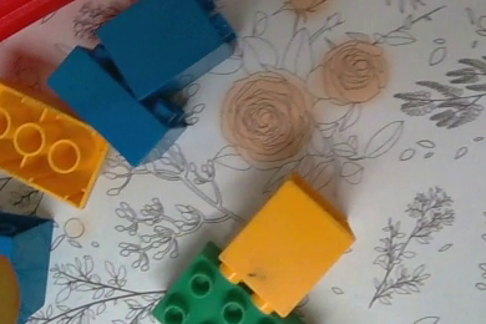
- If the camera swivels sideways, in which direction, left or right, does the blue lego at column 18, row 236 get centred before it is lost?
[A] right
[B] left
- B
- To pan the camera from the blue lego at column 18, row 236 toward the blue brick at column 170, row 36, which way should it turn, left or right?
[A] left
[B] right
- B
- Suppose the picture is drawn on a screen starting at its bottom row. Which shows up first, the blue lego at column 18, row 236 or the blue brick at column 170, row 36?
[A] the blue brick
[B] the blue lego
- B
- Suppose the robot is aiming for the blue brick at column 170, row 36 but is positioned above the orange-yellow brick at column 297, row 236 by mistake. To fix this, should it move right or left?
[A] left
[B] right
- A
